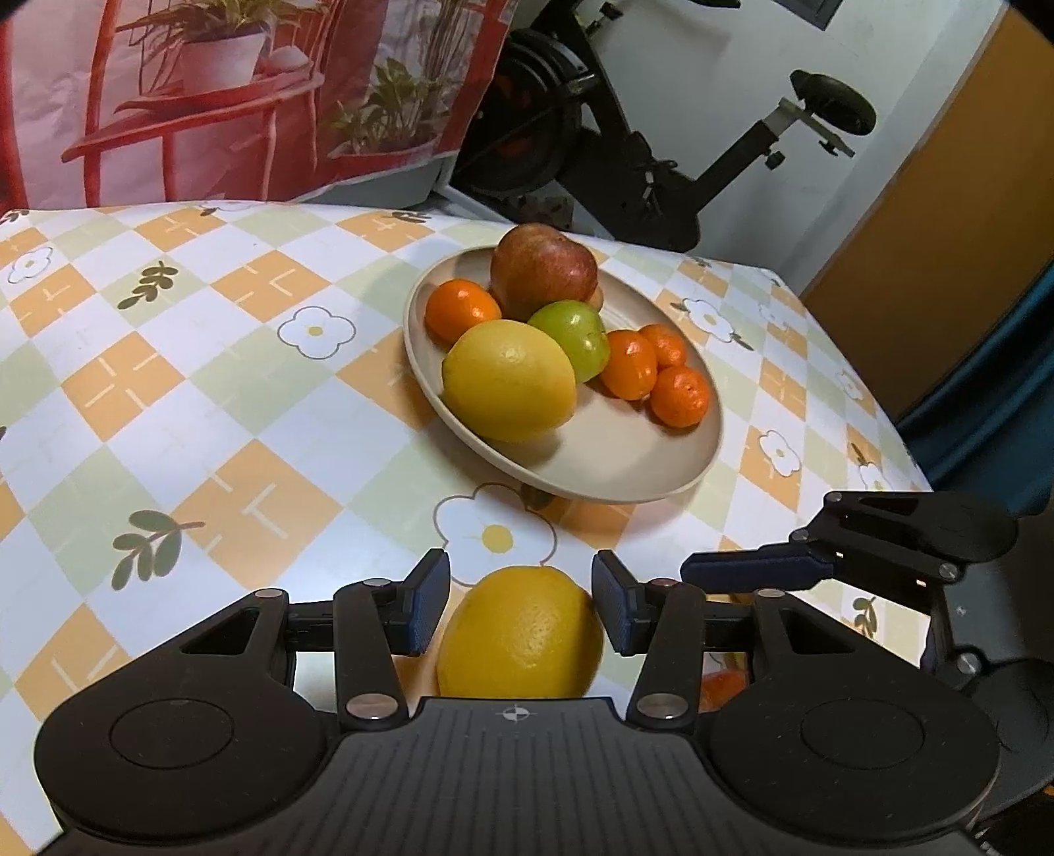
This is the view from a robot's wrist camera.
> I need the width of the big lemon at x=507, y=378. No need to be exact. Don't use digits.
Fifty-nine millimetres.
> the red apple at x=544, y=269 or the loose lemon at x=521, y=635 nearer to camera
The loose lemon.
> Please report the distance between the lens and the green apple at x=572, y=340. No need to be exact. Don't use digits.
Two hundred forty-six millimetres.
> From the camera, how far is the table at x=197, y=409? No need to be exact. Don't use digits.
One hundred ninety-eight millimetres.
> hey which is further back, the big lemon at x=507, y=378 or the beige plate
The beige plate.
